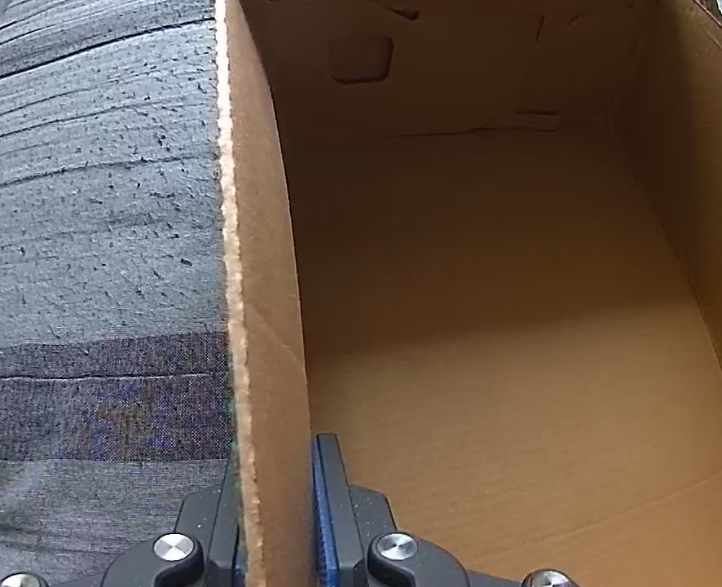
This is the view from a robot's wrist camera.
point (297,414) z-depth = 0.104 meters
point-to-point distance the open brown cardboard box at (492,288)–point (407,395) = 0.063 meters
depth reading for point (515,72) = 0.231 meters
range to the open brown cardboard box at (492,288) = 0.214 meters
point (495,90) camera depth = 0.239 meters
